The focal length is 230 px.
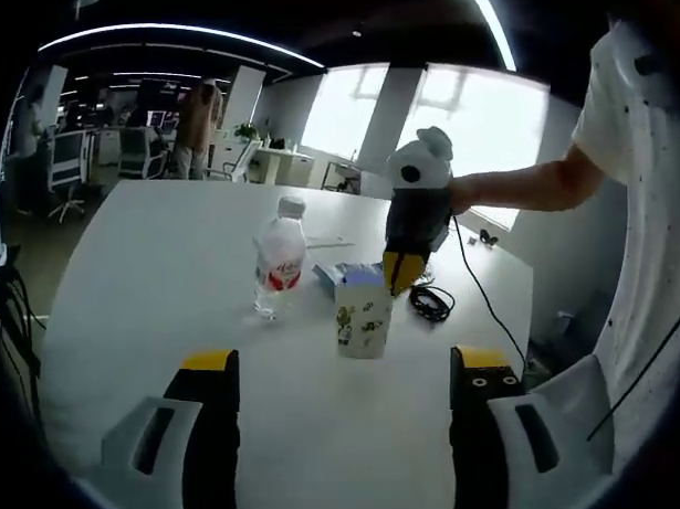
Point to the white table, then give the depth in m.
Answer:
(161, 274), 0.304 m

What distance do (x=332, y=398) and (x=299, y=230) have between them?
0.667ft

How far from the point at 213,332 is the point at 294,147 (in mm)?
3935

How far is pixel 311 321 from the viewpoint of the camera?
34.1 centimetres

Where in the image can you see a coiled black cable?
[430, 304]

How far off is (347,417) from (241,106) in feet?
20.14

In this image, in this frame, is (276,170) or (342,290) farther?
(276,170)

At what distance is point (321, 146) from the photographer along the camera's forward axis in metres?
3.90

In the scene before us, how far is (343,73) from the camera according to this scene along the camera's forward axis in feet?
11.12

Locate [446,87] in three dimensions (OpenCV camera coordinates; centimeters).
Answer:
(135.3, -213.7, 218.5)

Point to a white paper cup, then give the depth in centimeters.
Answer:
(363, 316), 22.8 centimeters

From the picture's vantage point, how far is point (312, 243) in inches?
23.31

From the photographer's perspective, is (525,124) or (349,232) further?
(525,124)

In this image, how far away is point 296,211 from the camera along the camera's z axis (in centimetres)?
25.8

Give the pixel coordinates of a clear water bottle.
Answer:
(279, 257)

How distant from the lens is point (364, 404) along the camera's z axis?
233 mm

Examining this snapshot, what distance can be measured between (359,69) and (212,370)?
4524 mm

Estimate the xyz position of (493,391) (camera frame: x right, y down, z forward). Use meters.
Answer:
(0.057, 0.052, 0.062)

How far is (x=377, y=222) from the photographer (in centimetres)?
99.1

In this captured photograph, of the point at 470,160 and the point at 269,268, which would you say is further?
the point at 470,160

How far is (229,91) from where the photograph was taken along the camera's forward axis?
4.06 meters

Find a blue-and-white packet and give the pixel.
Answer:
(336,276)
